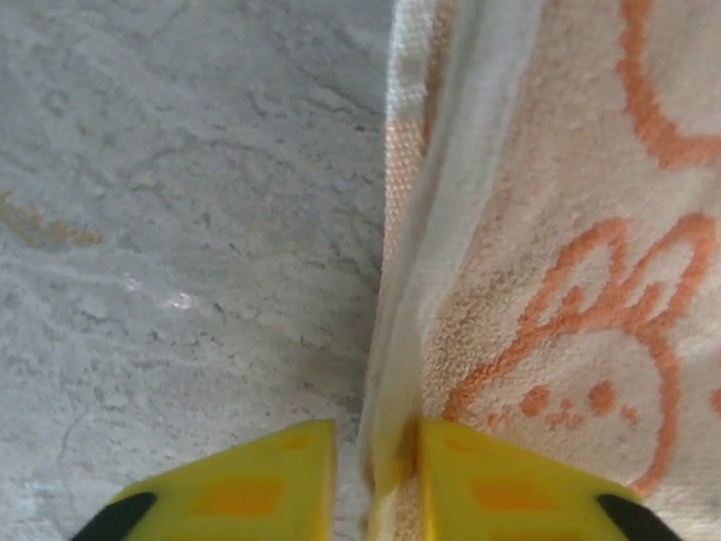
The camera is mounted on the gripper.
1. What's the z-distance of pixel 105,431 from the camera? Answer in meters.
about 0.10 meters
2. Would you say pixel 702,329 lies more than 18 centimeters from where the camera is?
no
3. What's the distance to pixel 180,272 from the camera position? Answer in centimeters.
about 9 centimeters
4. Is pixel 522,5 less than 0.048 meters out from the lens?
no
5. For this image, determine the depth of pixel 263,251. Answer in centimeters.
about 9 centimeters
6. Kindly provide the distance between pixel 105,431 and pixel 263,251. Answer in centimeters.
about 5 centimeters
